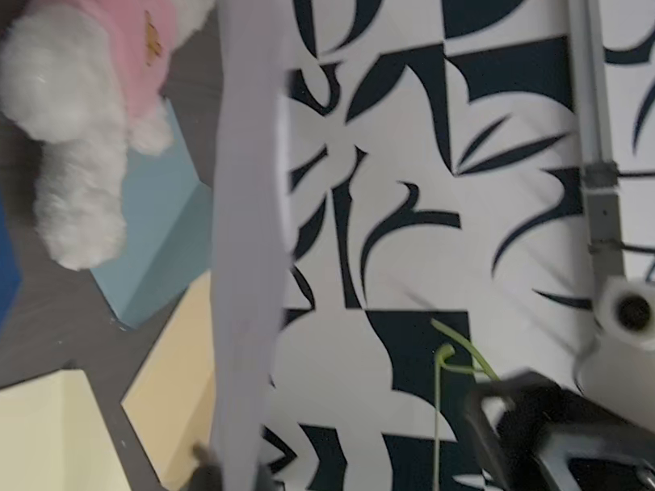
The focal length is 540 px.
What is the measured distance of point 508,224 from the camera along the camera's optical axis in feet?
2.41

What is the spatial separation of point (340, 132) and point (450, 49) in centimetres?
16.9

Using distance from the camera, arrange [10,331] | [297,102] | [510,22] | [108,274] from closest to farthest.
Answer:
[10,331]
[108,274]
[510,22]
[297,102]

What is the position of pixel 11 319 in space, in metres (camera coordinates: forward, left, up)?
(0.371, 0.234, -0.052)

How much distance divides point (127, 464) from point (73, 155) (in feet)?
0.96

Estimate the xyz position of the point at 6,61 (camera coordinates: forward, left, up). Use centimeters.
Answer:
(25.3, 16.9, 9.1)

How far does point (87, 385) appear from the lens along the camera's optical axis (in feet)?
1.47

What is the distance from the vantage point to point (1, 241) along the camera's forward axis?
33.1 centimetres

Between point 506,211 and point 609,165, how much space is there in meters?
0.12

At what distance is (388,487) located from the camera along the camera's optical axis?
82.4cm

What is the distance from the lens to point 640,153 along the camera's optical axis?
2.265 feet

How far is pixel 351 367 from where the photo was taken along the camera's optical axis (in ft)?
2.67

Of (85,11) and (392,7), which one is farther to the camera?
(392,7)

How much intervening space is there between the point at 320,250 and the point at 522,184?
0.27m

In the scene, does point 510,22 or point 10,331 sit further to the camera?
point 510,22

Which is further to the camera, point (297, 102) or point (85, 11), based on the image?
point (297, 102)

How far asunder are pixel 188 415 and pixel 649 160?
58.5cm

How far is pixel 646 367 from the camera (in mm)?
356

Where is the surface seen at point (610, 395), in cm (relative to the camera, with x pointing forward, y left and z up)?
(37.2, -16.2, -8.1)

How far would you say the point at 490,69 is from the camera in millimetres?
711

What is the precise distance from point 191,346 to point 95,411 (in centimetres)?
17.6

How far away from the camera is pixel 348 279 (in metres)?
0.80

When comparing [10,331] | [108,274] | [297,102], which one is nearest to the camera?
[10,331]
